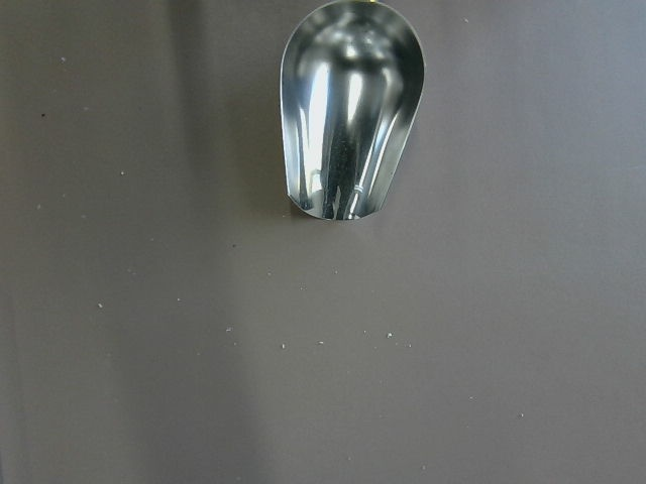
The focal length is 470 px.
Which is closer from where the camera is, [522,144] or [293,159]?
[293,159]

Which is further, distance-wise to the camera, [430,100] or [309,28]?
[430,100]

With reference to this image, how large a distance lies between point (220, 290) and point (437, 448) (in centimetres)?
20.6

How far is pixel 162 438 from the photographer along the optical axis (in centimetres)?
35.0

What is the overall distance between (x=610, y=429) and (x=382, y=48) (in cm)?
34.1

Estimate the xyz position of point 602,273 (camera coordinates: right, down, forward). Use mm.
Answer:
(217, 26, 364)

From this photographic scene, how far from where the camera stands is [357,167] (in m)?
0.335

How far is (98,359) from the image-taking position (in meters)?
0.347

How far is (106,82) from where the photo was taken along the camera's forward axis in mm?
343

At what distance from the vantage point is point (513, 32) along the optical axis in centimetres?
35.6

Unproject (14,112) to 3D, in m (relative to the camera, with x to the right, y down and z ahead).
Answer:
(-0.226, -0.094, 0.340)

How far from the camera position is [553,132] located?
14.15 inches

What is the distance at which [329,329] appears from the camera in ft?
1.163

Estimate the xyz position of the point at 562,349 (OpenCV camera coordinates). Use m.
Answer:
(0.186, 0.085, 0.364)

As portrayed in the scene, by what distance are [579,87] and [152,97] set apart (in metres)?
0.324

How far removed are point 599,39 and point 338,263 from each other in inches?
10.47

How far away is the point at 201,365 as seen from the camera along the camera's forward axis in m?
0.350

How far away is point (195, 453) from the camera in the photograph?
0.352 m

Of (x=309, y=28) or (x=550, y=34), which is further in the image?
(x=550, y=34)

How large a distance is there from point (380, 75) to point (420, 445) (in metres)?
0.278

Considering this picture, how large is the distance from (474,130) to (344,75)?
110mm
